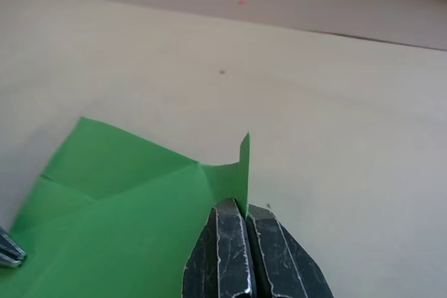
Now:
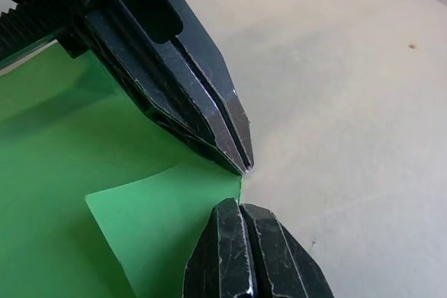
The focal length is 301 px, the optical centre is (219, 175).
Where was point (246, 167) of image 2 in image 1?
moved
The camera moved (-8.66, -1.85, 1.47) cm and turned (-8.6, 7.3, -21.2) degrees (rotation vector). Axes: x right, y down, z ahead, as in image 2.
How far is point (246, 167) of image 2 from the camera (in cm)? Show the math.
Match in image 1: it moved, so can't triangulate
Depth by eye ≈ 10.8 cm
